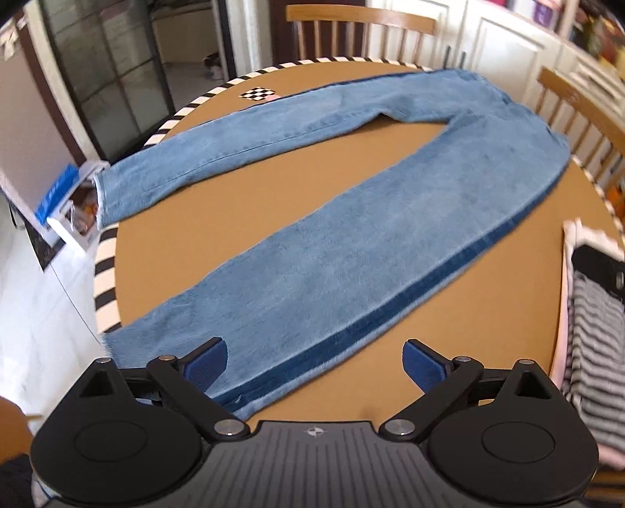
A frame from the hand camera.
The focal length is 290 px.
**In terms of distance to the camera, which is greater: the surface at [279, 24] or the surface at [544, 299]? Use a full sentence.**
Depth comparison of the surface at [279, 24] and the surface at [544, 299]: the farther is the surface at [279, 24].

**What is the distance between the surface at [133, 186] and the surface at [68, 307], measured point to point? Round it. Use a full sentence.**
The real-world distance between the surface at [133, 186] and the surface at [68, 307] is approximately 140 centimeters.

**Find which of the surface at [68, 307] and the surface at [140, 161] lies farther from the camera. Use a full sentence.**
Of the pair the surface at [68, 307] and the surface at [140, 161], the one farther out is the surface at [68, 307].

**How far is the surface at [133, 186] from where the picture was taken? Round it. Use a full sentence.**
As far as I can tell, the surface at [133, 186] is 31 centimeters from the camera.

